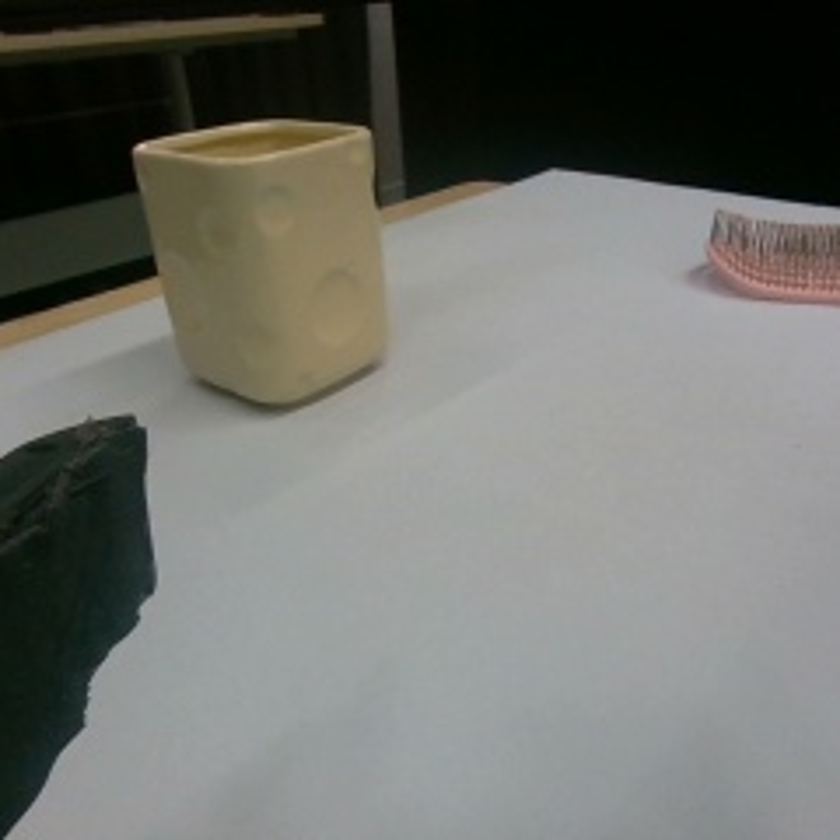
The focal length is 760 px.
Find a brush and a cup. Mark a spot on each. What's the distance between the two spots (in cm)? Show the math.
Brush: at (831, 260), depth ≈ 42.9 cm
Cup: at (267, 253), depth ≈ 30.0 cm
Difference across the image ≈ 28.9 cm
Depth difference = 42.9 - 30.0 = 12.9 cm
Straight-line distance = √(difference across the image² + depth difference²) = √(28.9² + 12.9²) = 31.6 cm
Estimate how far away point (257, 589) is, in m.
0.24
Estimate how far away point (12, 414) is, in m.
0.35
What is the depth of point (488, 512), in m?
0.27
